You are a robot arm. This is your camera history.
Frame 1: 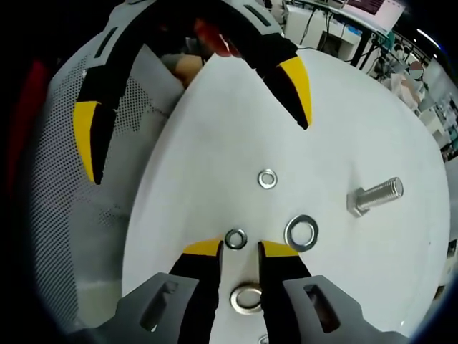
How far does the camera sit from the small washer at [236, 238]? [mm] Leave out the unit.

126

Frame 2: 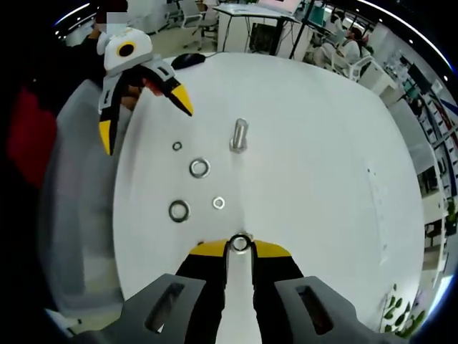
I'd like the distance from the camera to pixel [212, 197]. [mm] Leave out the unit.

234

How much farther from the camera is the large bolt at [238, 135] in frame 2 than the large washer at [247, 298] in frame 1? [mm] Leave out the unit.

123

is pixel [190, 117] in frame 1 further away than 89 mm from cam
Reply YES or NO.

YES

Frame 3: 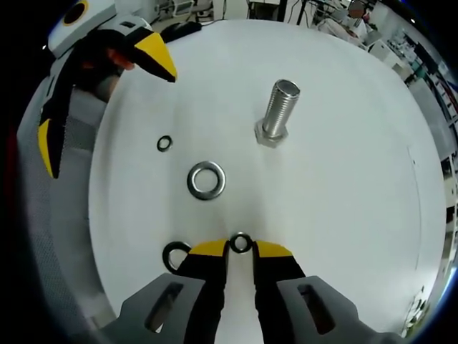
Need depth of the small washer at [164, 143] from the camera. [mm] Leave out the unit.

146

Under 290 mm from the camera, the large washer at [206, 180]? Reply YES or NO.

YES

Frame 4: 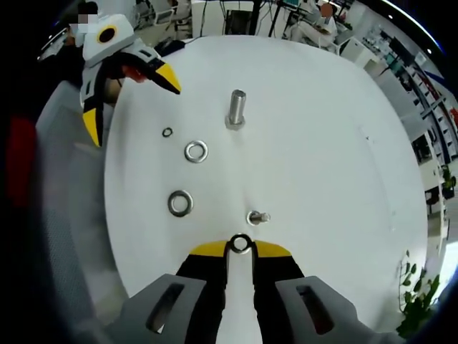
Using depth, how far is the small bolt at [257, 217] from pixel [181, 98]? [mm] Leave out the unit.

243

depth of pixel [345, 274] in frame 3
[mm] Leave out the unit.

108

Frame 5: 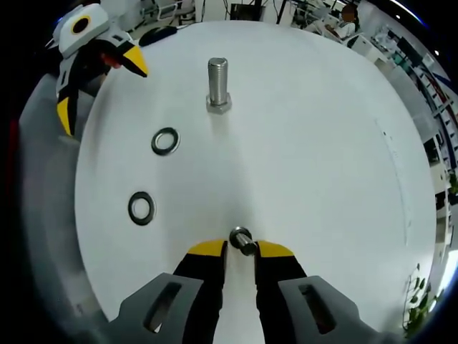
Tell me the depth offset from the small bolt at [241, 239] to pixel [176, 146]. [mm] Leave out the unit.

28

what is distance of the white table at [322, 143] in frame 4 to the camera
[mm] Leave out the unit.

249

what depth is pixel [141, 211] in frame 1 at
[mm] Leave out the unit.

134

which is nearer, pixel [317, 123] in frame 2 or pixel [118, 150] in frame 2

pixel [118, 150] in frame 2

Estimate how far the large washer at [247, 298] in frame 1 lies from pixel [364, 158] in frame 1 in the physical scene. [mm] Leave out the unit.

219

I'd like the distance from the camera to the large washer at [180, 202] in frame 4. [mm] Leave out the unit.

193

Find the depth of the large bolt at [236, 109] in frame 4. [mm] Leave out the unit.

197

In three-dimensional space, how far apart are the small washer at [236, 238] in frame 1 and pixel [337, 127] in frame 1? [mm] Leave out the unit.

189

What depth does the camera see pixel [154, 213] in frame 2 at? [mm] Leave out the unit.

216

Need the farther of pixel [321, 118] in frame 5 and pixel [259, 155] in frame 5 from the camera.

pixel [321, 118] in frame 5

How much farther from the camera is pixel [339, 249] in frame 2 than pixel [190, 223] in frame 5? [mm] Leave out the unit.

80

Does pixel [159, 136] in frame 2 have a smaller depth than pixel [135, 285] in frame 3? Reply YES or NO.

NO

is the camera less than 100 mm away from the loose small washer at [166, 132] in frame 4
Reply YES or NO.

NO

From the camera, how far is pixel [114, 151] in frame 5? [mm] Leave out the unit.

150

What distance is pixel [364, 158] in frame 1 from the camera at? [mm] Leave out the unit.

151

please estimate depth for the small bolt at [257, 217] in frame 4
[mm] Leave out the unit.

176

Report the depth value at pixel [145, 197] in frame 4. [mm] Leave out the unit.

190

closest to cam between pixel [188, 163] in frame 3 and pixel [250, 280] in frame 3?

pixel [250, 280] in frame 3

